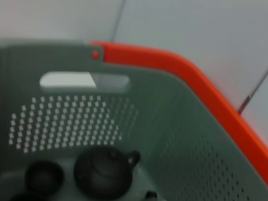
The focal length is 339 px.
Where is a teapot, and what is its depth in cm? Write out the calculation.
Pixel: (104, 176)
Edge pixels: (73, 173), (131, 173)
Apparent size = 131 - 73 = 58 px
True size ~ 7.7 cm
Distance from the camera = focal length * true size / apparent size = 339 * 7.7 / 58 = 45.0 cm
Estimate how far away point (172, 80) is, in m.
0.452
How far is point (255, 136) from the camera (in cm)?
36.9
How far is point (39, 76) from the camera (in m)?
0.377
